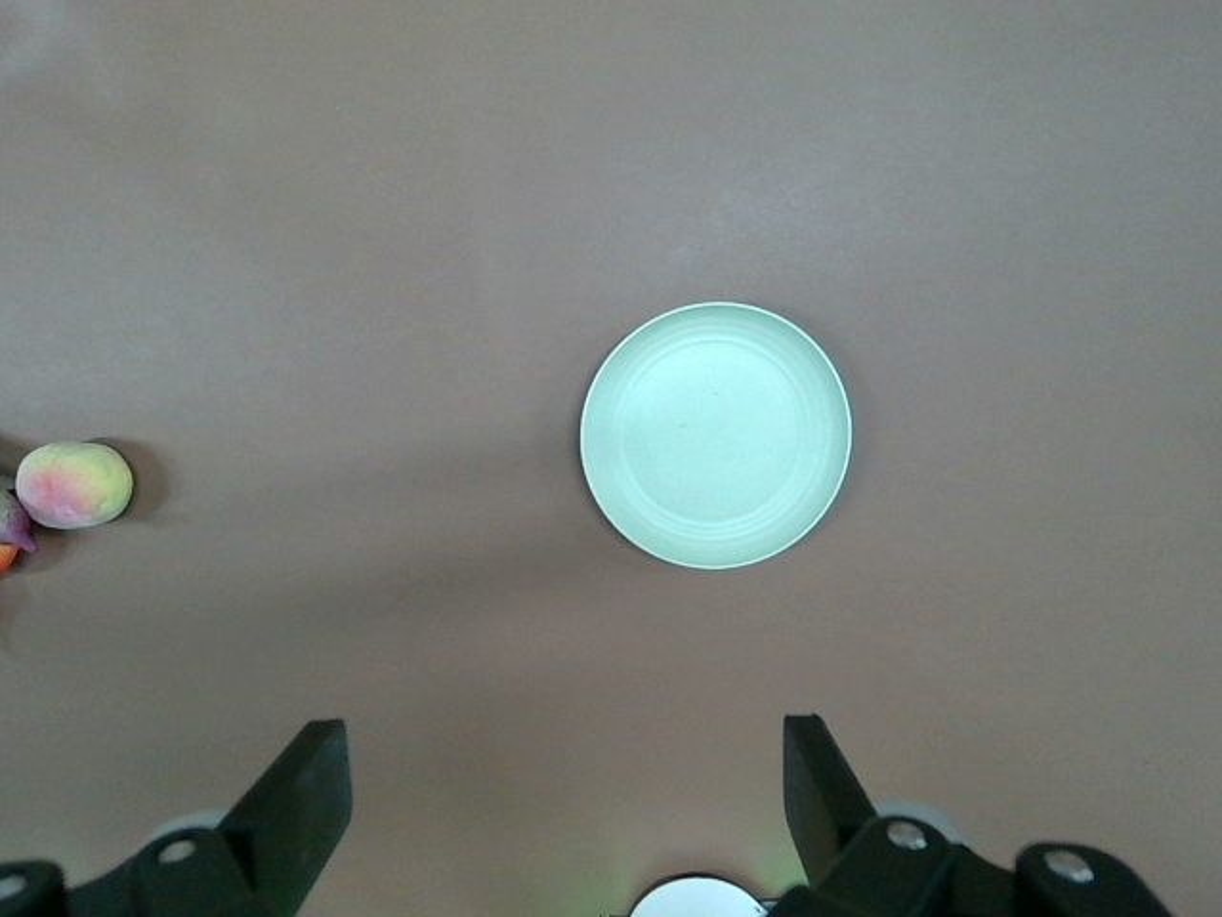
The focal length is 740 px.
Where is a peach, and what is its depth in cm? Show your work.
Position in the image: (75, 484)
Opposite edges: (75, 442), (75, 530)
Span in pixels = 530 - 442 = 88 px
True span ~ 7.5 cm
Distance = focal length * true span / span in pixels = 740 * 7.5 / 88 = 63.1 cm
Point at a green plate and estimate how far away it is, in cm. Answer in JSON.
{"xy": [716, 438], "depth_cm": 63.5}
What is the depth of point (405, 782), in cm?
71.6
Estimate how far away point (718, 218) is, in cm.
60.0
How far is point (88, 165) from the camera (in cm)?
61.3
